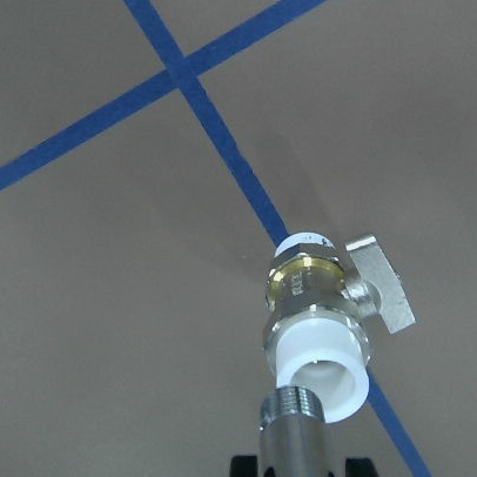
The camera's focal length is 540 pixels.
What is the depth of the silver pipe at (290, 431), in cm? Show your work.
Physical size ≈ 1.9 cm
Edges: (260, 431), (326, 431)
Size in pixels = 326 - 260 = 66 px
Distance from the camera = focal length × physical size / size in pixels = 540 × 1.9 / 66 = 15.5 cm
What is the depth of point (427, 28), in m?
0.232
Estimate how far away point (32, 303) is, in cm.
29.3
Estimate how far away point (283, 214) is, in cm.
26.7
